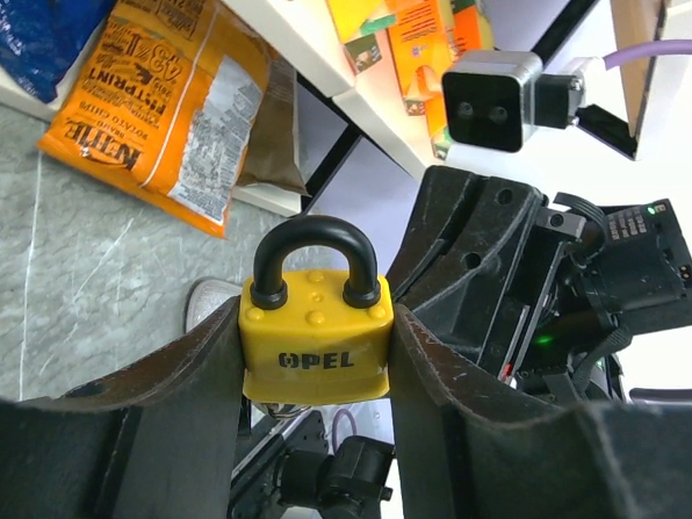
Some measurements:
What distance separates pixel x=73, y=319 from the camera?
35.6 cm.

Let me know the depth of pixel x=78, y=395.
7.2 cm.

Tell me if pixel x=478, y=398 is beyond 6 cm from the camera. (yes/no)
Yes.

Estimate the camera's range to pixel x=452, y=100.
22.5 cm.

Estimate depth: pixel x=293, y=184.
54.6 cm.

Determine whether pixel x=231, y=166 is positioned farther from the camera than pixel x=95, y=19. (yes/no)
Yes.

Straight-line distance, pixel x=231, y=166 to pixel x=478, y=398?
40.5 cm.

